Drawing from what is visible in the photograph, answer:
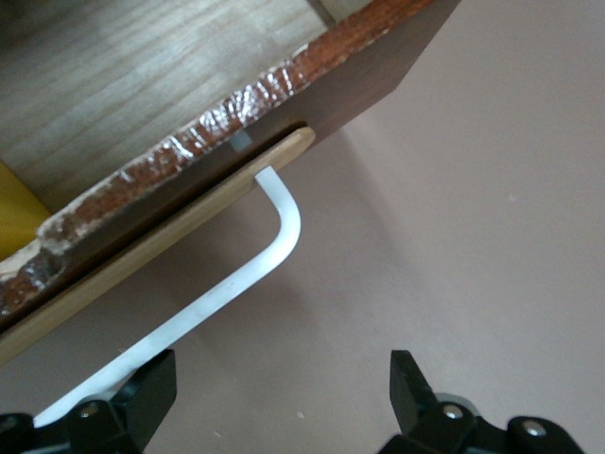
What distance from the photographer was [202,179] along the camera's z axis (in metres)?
0.12

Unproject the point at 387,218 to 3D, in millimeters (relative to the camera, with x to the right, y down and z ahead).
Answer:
(64, -10, 290)

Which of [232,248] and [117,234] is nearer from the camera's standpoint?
[117,234]

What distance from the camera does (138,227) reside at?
0.381ft

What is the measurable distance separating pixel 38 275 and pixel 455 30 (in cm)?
34.4

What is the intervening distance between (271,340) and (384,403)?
97 mm

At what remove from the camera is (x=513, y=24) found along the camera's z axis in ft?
1.03

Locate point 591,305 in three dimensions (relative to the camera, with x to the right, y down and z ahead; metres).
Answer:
(0.229, 0.059, 0.291)

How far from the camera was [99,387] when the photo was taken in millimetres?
121

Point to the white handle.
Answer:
(236, 275)

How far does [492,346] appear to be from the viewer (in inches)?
11.14

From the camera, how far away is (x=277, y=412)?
0.27 m

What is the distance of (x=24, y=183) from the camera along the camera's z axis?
0.22m

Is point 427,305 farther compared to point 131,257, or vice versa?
point 427,305

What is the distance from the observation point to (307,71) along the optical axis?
0.334ft

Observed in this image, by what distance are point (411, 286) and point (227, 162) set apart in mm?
209

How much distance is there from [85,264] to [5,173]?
5.65 inches

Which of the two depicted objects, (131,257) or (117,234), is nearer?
(117,234)
